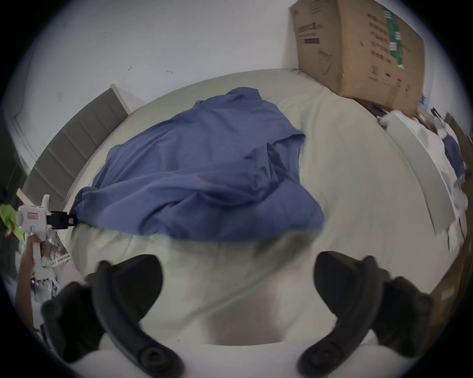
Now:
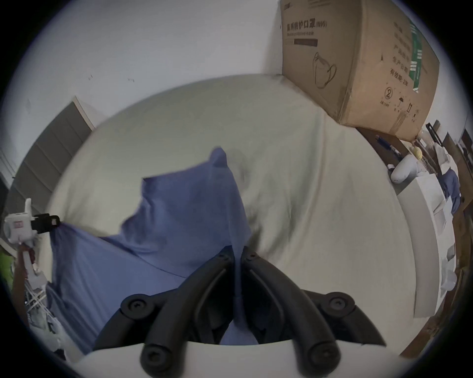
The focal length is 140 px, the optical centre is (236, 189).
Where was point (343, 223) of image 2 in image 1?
[337, 130]
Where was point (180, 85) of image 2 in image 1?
[213, 77]
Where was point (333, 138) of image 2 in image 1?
[331, 100]
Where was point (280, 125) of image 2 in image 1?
[294, 93]
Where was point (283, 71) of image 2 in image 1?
[299, 66]
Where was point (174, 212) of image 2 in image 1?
[228, 122]
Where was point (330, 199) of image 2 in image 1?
[326, 120]
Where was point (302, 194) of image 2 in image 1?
[307, 117]
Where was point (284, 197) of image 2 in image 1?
[296, 117]
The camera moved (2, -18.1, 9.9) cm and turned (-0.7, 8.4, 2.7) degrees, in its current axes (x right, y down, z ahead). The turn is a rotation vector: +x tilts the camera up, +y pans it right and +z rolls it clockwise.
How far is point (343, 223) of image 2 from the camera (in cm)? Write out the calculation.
Same point in image 1: (337, 130)
Lens distortion: too large to triangulate
Depth by eye ≈ 15.4 cm
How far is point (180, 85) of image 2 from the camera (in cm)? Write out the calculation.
Same point in image 1: (213, 77)
Lens distortion: too large to triangulate
Depth by eye ≈ 65.5 cm
